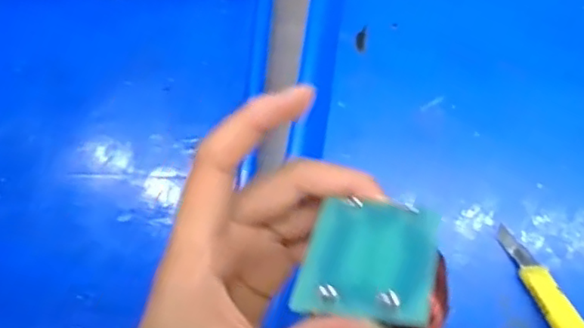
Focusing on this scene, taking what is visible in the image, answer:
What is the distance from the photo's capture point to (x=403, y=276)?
0.196m

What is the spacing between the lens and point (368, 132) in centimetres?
41.1

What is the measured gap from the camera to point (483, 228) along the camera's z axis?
1.232 ft

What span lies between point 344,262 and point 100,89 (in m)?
0.334

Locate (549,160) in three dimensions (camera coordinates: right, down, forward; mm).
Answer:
(176, -2, 382)

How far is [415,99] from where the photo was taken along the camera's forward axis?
1.353 feet

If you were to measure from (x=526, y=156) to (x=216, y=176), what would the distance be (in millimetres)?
257

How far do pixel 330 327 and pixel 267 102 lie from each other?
76mm

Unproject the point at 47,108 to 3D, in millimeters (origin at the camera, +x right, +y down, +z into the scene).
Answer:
(-178, -44, 478)

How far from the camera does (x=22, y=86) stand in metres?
0.479

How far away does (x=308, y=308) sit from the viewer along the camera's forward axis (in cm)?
19.7

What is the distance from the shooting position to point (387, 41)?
425mm

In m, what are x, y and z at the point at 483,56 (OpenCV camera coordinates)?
(0.141, -0.078, 0.413)

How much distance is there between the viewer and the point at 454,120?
1.321ft

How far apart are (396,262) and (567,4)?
29.2cm

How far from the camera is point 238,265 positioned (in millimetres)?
235
